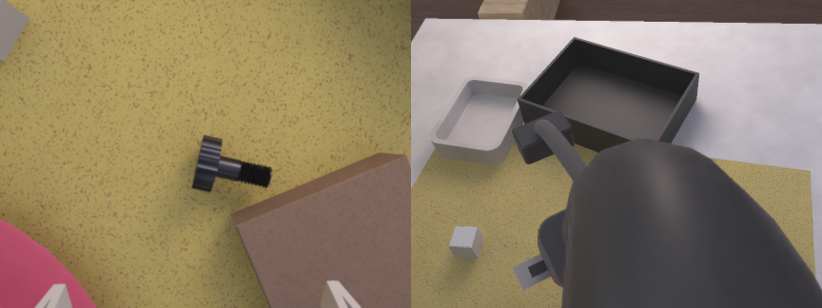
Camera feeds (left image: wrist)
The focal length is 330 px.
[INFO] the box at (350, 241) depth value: 0.16 m.
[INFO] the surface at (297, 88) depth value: 0.18 m.
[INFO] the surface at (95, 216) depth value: 0.19 m.
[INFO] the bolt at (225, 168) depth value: 0.17 m.
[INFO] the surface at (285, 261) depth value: 0.16 m.
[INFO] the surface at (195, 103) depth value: 0.18 m.
